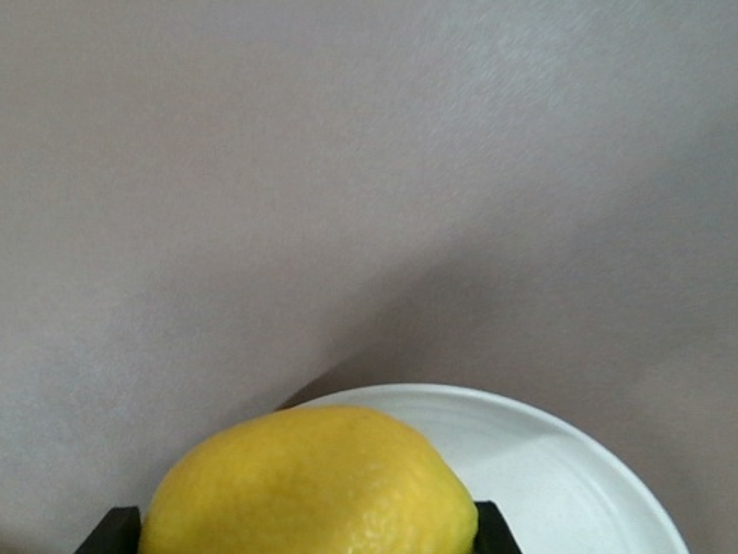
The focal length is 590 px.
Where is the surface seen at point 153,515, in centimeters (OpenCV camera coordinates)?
(-5.0, 5.6, 13.1)

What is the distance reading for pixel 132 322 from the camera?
0.21 meters

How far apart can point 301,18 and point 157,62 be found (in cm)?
5.1

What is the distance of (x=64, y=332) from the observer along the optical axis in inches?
8.28

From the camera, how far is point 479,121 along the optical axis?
197 millimetres

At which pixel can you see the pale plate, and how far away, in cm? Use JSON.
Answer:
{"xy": [568, 482], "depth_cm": 19.7}

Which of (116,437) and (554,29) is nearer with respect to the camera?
(554,29)

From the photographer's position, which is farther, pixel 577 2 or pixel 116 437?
pixel 116 437

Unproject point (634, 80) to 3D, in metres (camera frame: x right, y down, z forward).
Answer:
(0.085, -0.063, 0.193)

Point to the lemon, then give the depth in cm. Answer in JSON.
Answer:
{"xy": [307, 535], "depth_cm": 11.5}

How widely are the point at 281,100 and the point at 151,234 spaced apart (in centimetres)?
6.6

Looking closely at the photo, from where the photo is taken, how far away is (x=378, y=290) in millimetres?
204

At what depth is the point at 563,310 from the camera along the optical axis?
20.2cm

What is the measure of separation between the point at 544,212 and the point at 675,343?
0.06 meters

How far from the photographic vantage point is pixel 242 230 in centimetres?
20.4

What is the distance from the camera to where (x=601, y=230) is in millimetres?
199

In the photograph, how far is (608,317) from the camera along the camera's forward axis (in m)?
0.20

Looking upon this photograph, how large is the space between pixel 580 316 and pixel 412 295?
0.188 feet
